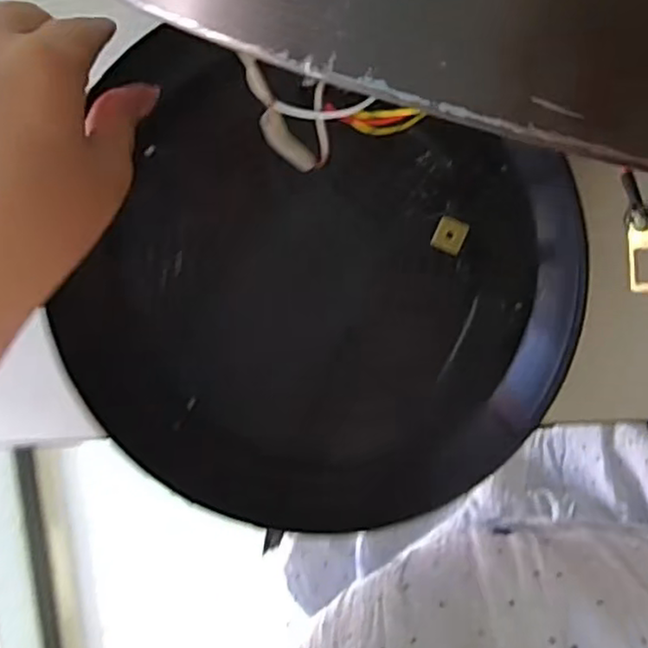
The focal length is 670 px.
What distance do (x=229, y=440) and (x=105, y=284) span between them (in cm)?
10.1

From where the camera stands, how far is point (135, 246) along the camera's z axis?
348 millimetres

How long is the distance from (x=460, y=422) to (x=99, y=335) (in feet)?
0.614

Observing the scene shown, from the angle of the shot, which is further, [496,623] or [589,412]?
[589,412]

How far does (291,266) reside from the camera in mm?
351

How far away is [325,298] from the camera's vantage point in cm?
35.3

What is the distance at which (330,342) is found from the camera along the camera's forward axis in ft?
1.167

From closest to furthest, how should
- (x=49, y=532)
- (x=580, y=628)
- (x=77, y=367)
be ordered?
(x=580, y=628)
(x=77, y=367)
(x=49, y=532)

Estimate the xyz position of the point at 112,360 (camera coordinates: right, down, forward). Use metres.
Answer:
(-0.106, 0.017, 0.350)

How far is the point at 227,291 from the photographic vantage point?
35.5cm

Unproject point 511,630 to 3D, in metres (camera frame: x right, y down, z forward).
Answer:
(0.067, 0.108, 0.245)

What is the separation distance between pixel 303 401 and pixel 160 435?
7.3 centimetres

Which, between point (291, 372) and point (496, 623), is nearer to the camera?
point (496, 623)

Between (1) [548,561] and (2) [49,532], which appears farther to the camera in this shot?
(2) [49,532]

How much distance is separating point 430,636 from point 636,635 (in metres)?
0.070

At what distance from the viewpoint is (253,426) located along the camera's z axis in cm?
35.5

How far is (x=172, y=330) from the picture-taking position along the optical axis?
35.7 cm

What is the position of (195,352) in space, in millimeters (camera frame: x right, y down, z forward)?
(-67, 14, 359)

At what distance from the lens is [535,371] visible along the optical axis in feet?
1.044

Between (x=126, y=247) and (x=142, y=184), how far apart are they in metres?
0.033

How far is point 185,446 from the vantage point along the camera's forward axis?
35.3 cm

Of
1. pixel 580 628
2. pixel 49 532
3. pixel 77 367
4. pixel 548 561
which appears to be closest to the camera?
pixel 580 628

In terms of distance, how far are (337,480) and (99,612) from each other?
1282mm
